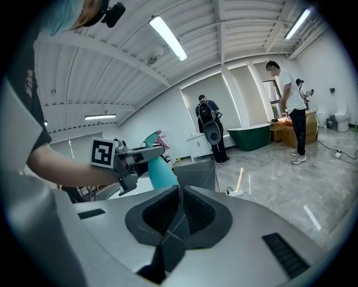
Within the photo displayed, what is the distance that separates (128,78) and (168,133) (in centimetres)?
231.0

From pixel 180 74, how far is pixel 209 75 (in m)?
1.00

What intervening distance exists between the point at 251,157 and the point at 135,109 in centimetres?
447.6

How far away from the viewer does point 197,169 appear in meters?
0.45

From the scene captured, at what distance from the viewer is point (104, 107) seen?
2.23 meters

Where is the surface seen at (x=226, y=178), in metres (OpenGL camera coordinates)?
(0.813, -0.627, -1.306)

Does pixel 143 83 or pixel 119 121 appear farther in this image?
pixel 119 121

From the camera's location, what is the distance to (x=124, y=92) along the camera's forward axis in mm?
2289

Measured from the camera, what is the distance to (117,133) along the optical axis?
419.9 centimetres

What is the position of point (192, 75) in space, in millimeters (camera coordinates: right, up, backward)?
(440, 2392, -2531)

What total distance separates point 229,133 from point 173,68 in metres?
2.57

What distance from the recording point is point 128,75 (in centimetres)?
168.8

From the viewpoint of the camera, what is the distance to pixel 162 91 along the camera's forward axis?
280.8 cm

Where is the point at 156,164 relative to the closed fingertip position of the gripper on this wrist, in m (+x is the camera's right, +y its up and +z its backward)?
(-0.061, -0.005, -0.123)

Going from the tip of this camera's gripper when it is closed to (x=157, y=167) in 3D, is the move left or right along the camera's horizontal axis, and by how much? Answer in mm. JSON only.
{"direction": "left", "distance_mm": 57}

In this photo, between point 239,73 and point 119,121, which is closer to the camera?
point 239,73

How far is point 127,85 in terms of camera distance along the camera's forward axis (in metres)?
2.04

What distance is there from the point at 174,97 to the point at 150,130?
5.570ft

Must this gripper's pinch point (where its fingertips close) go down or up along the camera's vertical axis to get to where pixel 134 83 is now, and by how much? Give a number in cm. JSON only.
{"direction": "up", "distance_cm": 188.1}

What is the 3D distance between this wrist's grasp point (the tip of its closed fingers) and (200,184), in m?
0.24

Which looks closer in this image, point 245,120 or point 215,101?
point 245,120

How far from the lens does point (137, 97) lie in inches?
114.56

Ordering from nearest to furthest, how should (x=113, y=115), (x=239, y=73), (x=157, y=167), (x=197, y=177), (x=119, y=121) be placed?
(x=157, y=167) → (x=197, y=177) → (x=239, y=73) → (x=113, y=115) → (x=119, y=121)

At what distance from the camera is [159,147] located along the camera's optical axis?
23.3 cm

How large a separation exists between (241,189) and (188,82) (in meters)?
3.33

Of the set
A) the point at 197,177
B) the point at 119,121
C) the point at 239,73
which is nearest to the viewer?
the point at 197,177

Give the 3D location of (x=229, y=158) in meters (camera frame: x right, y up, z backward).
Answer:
(1.190, -0.370, -1.882)
